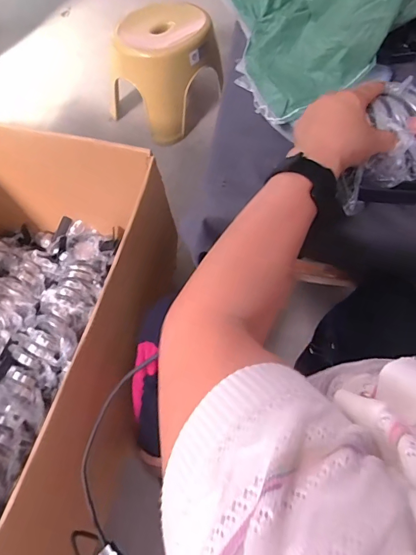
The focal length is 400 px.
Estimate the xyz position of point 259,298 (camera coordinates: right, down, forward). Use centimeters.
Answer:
(3.4, 1.2, 28.3)

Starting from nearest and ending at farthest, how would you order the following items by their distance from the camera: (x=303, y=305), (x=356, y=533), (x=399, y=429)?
(x=356, y=533) < (x=399, y=429) < (x=303, y=305)

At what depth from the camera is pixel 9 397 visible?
757 millimetres

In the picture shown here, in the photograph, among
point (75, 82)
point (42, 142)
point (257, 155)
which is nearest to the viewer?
point (257, 155)

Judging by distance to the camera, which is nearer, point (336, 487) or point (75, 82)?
point (336, 487)

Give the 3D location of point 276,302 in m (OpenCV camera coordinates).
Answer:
(0.048, 0.015, 0.290)

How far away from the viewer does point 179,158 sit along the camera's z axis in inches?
47.60

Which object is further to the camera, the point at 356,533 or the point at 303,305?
the point at 303,305

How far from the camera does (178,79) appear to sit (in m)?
1.041

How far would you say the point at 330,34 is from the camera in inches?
19.31

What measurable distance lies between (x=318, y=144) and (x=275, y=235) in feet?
0.384

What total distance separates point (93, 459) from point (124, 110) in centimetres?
102.5

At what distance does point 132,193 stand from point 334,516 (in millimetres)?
774

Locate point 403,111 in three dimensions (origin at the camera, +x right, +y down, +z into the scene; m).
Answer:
(0.209, -0.180, 0.423)

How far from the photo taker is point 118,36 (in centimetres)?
96.3

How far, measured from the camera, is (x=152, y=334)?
683 mm

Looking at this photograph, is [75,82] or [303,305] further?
[75,82]

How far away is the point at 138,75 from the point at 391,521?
1.107 m

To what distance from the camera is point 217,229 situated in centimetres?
47.6

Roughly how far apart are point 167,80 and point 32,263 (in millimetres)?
599

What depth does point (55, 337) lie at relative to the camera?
0.818m

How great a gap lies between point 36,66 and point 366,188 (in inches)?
56.53

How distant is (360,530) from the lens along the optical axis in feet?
0.431
